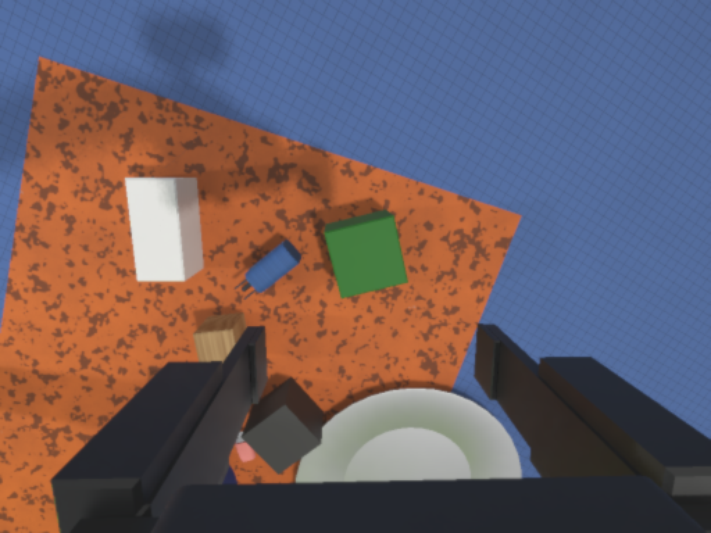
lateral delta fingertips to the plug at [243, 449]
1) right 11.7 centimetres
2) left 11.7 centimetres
2
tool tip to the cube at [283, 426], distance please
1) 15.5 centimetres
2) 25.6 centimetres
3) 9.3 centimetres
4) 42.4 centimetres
2
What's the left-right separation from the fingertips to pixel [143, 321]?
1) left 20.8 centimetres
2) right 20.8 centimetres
1
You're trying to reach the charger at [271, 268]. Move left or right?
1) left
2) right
1
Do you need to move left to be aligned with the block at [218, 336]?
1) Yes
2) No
1
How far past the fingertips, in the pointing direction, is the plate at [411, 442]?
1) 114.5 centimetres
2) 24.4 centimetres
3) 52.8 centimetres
2
